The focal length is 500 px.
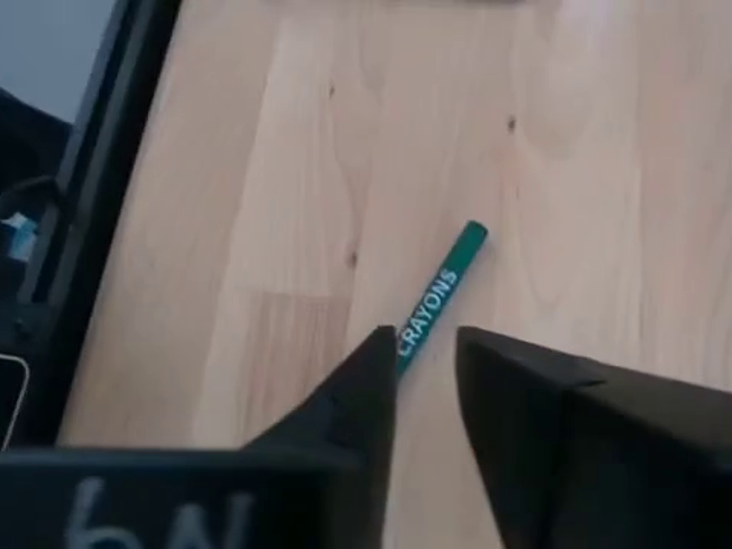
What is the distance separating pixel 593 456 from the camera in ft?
0.185

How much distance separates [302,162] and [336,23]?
6.5cm

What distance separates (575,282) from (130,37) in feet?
0.685

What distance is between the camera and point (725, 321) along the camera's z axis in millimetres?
151

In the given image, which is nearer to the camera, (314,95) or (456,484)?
(456,484)

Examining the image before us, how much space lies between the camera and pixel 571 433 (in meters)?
0.061

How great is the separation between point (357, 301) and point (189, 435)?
0.234 feet

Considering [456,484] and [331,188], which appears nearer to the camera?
[456,484]

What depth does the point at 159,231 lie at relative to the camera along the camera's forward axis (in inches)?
7.45

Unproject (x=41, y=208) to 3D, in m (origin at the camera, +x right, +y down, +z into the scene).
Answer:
(-0.125, -0.026, 0.192)

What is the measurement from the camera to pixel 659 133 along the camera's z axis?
0.562ft

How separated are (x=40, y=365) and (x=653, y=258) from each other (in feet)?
0.689

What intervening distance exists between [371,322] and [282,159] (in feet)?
0.238

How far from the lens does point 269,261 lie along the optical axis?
0.179 metres

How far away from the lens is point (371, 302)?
16.9cm

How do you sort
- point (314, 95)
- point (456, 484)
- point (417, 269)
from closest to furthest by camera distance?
1. point (456, 484)
2. point (417, 269)
3. point (314, 95)

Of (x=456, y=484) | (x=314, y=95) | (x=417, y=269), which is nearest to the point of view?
(x=456, y=484)

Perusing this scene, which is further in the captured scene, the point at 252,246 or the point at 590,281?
the point at 252,246

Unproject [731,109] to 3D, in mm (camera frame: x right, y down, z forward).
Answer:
(130, -59, 170)

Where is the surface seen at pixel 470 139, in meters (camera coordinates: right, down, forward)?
(0.039, -0.050, 0.181)

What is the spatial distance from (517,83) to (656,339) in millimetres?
104

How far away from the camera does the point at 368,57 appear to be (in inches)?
7.76

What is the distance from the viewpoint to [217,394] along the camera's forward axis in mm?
168
